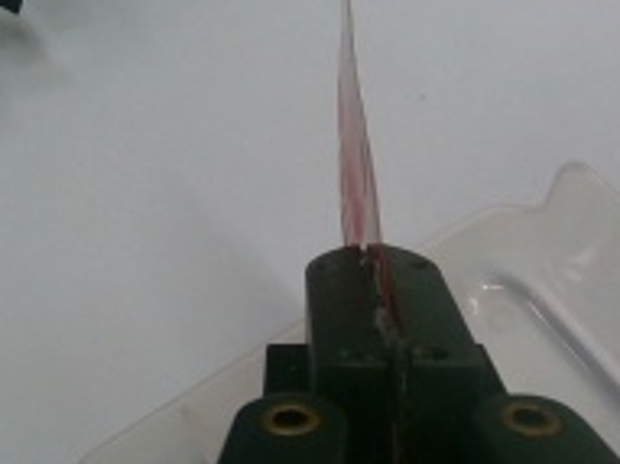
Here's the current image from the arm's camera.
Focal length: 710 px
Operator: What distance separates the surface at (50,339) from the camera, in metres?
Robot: approximately 0.361 metres
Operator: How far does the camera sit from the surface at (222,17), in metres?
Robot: approximately 0.458 metres
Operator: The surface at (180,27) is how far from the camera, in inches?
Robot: approximately 18.1 inches
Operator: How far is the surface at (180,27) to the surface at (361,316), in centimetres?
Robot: approximately 40.4 centimetres
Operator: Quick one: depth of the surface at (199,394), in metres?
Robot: approximately 0.319 metres
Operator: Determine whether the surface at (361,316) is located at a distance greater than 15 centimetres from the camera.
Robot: no
